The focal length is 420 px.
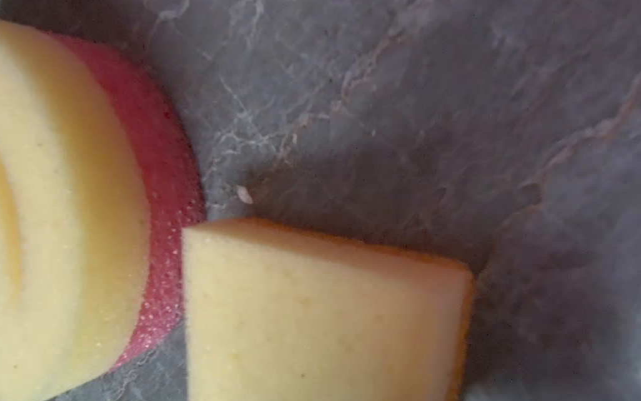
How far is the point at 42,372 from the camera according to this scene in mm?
116

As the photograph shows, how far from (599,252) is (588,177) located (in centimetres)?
1.6

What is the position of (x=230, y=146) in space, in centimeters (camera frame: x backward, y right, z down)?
(-12.8, -2.5, -1.4)

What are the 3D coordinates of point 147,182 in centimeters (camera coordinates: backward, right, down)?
(-11.7, -4.3, -0.4)

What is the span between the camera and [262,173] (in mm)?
123

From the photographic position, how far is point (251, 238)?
0.340ft

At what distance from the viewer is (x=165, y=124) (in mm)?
129

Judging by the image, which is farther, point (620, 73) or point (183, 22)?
point (183, 22)

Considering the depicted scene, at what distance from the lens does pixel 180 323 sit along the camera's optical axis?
14.4 cm

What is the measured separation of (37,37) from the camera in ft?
0.384

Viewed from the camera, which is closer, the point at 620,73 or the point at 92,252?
the point at 620,73

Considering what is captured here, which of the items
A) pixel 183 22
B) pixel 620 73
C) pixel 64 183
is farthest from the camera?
pixel 183 22

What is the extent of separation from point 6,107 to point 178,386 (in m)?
0.091

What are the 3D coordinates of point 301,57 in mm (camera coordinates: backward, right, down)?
(-114, -4, -35)

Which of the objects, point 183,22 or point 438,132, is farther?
point 183,22

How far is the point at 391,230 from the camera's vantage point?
0.106 metres

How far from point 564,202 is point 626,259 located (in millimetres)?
17

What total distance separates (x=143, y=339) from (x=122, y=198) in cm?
4.5

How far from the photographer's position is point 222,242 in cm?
10.5

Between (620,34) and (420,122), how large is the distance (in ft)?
0.148

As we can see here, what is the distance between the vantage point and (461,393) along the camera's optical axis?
10.1 centimetres

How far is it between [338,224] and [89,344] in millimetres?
68

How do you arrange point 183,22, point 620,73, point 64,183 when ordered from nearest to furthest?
1. point 620,73
2. point 64,183
3. point 183,22
